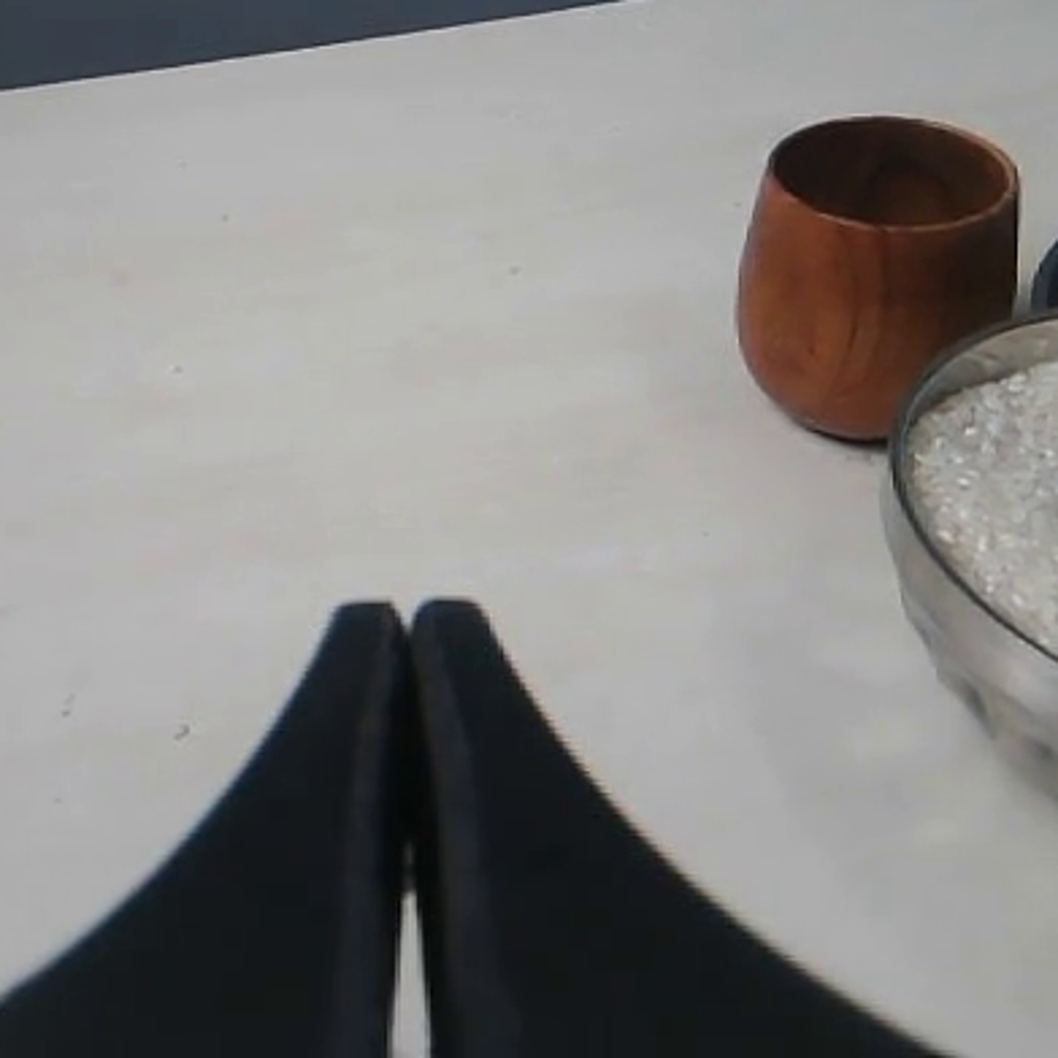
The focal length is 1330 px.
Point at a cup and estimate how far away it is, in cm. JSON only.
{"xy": [897, 239], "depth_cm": 34.7}
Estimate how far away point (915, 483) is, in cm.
29.6
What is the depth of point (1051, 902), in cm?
27.7
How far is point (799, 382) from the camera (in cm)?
38.3
